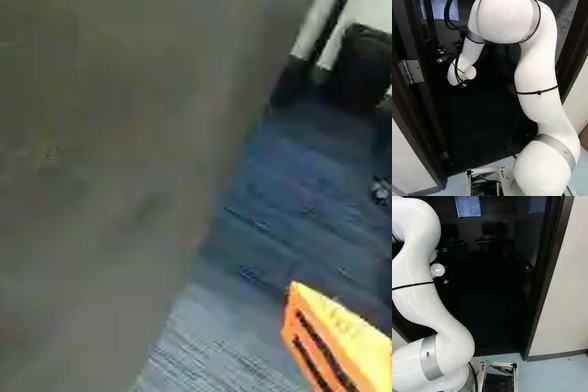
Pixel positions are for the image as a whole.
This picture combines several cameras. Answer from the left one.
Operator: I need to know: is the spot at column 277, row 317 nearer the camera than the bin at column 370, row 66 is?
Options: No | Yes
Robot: Yes
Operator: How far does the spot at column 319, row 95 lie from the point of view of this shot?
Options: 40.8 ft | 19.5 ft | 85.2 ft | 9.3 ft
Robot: 9.3 ft
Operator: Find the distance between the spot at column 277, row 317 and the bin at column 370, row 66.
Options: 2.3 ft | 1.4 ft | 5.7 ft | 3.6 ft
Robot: 5.7 ft
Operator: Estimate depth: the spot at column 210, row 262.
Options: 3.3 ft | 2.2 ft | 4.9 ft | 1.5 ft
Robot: 4.9 ft
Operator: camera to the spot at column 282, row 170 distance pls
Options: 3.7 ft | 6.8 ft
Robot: 6.8 ft
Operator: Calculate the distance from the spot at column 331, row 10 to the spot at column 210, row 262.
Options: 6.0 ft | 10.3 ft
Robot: 6.0 ft
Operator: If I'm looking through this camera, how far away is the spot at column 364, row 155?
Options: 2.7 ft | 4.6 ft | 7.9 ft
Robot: 7.9 ft
